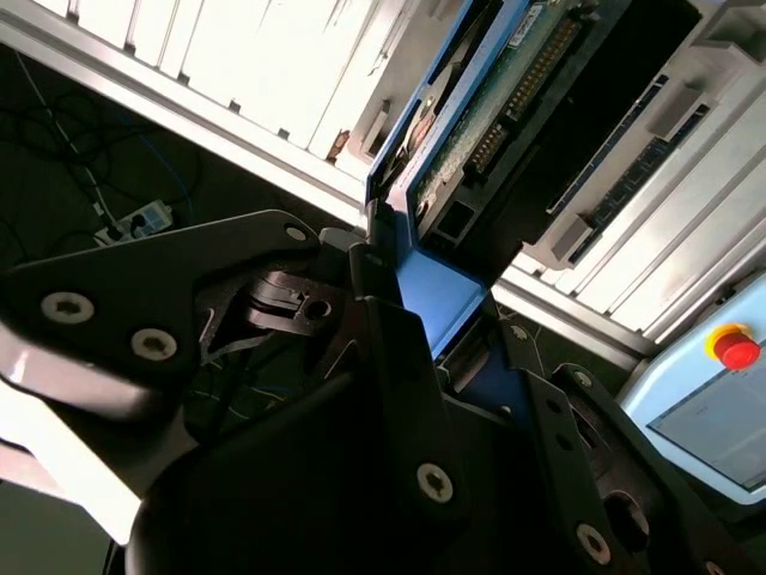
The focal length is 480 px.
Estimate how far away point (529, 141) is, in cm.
11.5
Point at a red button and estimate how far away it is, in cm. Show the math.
Location: (737, 352)
Edge pixels: (736, 333), (736, 369)
Span in pixels = 369 - 333 = 36 px
Physical span: about 2.9 cm
Depth = focal length * physical span / span in pixels = 480 * 2.9 / 36 = 38.7 cm
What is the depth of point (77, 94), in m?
1.147
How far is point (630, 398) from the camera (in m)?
0.435
